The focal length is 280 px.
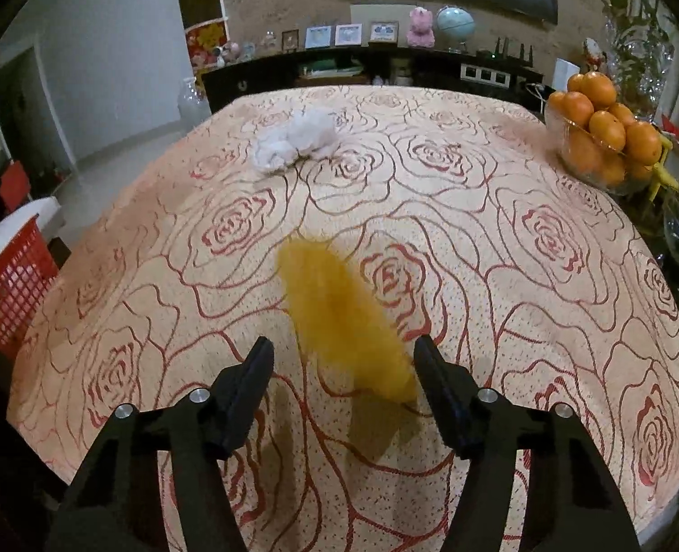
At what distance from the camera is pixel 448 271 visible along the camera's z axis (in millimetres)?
162

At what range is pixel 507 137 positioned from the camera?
0.299 m

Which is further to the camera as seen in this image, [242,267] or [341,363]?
[242,267]

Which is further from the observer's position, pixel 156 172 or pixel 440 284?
pixel 156 172

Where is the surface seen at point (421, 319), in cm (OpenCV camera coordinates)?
(4.3, 2.3, 14.3)

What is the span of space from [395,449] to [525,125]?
50.4 cm

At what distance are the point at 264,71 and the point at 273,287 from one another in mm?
1384

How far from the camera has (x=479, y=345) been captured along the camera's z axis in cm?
12.9

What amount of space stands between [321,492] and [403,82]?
60.54 inches

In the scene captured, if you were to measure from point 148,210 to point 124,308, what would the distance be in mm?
133

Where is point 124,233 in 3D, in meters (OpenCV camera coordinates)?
(-0.224, -0.043, 0.223)

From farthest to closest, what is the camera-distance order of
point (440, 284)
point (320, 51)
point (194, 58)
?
point (194, 58), point (320, 51), point (440, 284)

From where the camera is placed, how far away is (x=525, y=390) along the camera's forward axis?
0.109 meters

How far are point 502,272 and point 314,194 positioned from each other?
156 mm

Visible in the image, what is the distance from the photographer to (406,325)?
0.464 ft

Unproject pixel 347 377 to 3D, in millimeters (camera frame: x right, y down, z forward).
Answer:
(4, 48, 127)

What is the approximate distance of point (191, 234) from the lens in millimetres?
206

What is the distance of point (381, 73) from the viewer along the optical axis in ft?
3.685

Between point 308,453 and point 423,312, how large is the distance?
0.304 feet

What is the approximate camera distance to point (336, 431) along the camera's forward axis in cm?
11.0

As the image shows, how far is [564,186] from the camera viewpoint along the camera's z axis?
0.222 meters

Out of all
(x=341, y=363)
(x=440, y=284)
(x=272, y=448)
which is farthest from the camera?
(x=440, y=284)

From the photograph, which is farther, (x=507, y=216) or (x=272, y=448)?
(x=507, y=216)
